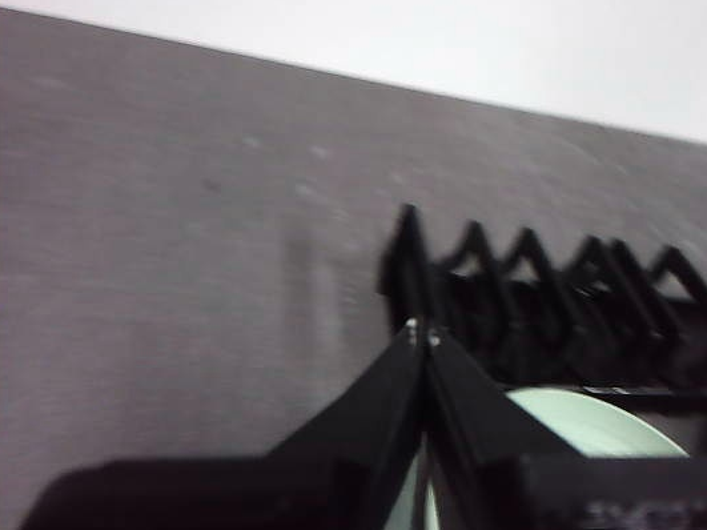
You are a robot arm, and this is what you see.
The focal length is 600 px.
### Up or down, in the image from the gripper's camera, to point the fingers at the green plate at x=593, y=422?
Down

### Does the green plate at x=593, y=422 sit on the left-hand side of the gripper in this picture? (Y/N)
N

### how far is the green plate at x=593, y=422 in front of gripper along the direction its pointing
214 mm

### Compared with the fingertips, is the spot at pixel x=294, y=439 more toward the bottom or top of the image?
Bottom

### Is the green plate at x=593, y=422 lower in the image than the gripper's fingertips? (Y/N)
Y

